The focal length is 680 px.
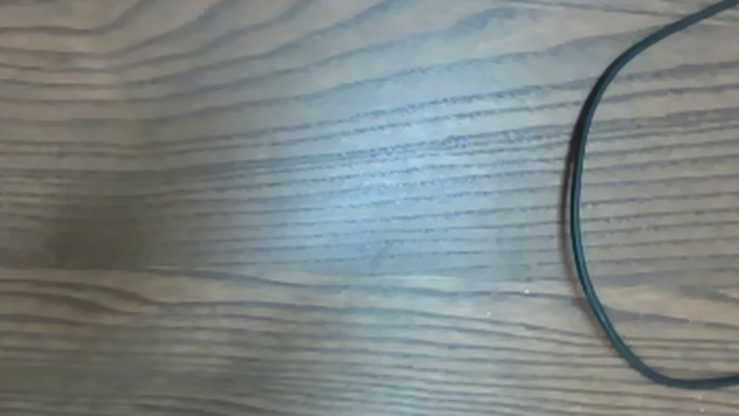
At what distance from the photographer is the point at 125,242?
27.4cm

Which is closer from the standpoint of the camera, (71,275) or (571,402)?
(71,275)

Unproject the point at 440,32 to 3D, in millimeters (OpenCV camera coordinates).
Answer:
(30, -75, 296)

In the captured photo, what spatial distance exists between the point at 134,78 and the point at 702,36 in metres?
0.251

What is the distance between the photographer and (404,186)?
292 mm

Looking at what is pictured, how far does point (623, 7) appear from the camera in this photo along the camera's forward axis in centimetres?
30.9

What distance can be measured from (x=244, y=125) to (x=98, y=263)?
0.271 ft

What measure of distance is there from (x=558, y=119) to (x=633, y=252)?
6.9cm

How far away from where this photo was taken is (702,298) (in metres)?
0.311

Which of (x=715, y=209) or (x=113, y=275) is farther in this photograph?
(x=715, y=209)

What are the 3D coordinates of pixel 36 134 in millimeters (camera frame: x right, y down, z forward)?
(-136, -30, 270)

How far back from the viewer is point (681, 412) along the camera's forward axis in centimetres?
30.9

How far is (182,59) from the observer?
0.916 ft

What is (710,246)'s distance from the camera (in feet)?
1.025

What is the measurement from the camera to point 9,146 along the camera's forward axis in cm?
26.8

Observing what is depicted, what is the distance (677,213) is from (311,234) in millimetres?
165

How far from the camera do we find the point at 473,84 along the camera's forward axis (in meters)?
0.297

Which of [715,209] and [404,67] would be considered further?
[715,209]

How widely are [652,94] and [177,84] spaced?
0.208 m

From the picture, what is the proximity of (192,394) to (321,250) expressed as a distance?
81mm

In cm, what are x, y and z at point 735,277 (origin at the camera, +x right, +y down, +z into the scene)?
(16.7, 3.2, 31.4)
